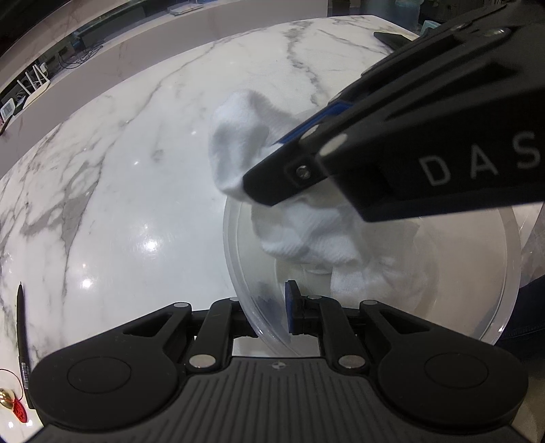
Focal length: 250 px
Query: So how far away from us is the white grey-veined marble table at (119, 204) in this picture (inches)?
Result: 8.3 in
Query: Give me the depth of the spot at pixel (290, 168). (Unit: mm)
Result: 87 mm
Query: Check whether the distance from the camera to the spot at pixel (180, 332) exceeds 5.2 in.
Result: No
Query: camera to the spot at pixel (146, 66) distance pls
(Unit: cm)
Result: 98.1 cm
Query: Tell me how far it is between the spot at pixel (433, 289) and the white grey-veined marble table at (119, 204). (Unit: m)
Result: 0.280 m
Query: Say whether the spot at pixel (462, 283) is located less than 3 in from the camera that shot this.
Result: No
